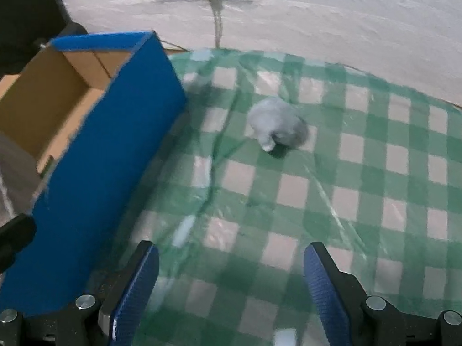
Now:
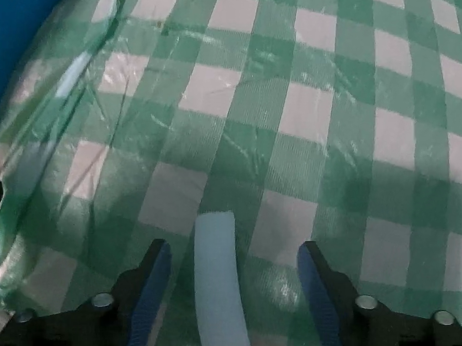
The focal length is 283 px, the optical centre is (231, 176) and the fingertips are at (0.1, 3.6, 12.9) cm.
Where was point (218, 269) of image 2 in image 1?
out of view
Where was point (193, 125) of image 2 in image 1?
[269, 274]
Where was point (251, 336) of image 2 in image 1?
out of view
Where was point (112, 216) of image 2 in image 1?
[220, 328]
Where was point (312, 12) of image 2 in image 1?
[344, 188]
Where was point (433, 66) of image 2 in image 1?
[421, 218]
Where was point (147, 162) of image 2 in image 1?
[241, 295]
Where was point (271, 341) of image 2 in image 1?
out of view
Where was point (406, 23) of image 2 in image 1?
[406, 186]
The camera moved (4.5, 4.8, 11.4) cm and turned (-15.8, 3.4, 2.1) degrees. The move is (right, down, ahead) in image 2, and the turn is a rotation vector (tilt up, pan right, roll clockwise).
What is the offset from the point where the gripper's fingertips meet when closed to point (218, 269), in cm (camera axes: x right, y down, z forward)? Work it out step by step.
Match in image 1: out of view, so can't triangulate
Depth ≈ 11.9 cm
Right of the camera ≈ -0.6 cm
Down from the camera ≈ 4.1 cm
Offset = (right, down, depth) - fingertips = (-0.6, 4.1, 11.9) - (0.1, 3.6, 12.9) = (-0.7, 0.5, -1.0) cm
Between the fingers? yes
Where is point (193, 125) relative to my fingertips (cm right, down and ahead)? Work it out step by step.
Match in image 1: (269, 274)
Lens distortion: too large to triangulate
Depth ≈ 15.6 cm
Right of the camera = (x - centre x) * depth / focal length = (193 - 231) * 15.6 / 283 = -2.1 cm
Down from the camera = (y - centre y) * depth / focal length = (125 - 176) * 15.6 / 283 = -2.8 cm
Offset = (right, down, depth) - fingertips = (-2.1, -2.8, 15.6) - (0.1, 3.6, 12.9) = (-2.2, -6.4, 2.7) cm
Between the fingers? no
